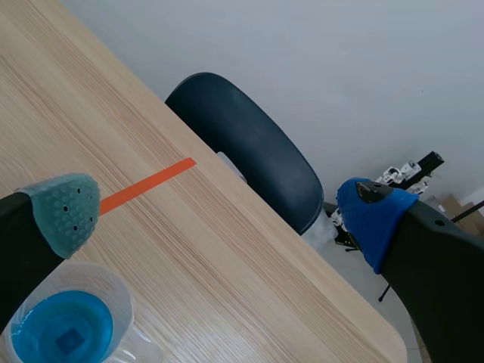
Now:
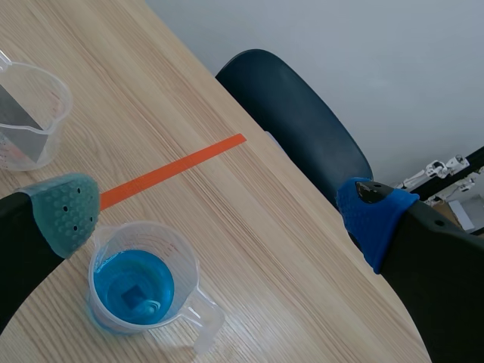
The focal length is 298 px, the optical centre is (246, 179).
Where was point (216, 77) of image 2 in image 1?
[166, 102]
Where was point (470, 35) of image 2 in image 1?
[409, 52]
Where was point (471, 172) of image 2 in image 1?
[423, 176]
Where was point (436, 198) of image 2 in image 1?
hidden
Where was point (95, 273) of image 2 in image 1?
[24, 320]
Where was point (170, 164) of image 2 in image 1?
[114, 194]
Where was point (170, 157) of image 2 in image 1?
[114, 187]
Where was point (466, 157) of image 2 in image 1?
[418, 162]
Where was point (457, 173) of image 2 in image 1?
[411, 178]
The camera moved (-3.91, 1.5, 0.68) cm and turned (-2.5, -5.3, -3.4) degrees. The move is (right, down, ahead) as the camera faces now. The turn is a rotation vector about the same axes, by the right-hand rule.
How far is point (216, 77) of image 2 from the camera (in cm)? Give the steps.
Match in image 1: (166, 102)
Lens distortion: small
Without the rotation = (166, 102) rotated by (2.5, 5.3, 3.4) degrees = (199, 86)
Parallax in x = 199 - 216 = -17 px
Pixels from centre = 199 - 246 = -47 px
Depth = (focal length * move right - pixels from centre * move ahead) / parallax = (298 * (-3.91) - (-47) * 0.68) / (-17) = (-1165.18 - (-31.96)) / (-17) = -1133.22 / (-17) = 66.7 cm
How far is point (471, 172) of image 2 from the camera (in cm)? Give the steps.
Match in image 1: (423, 176)
Lens distortion: small
Without the rotation = (423, 176) rotated by (2.5, 5.3, 3.4) degrees = (463, 174)
Parallax in x = 463 - 471 = -8 px, too small to triangulate
Depth ~ 150.4 cm
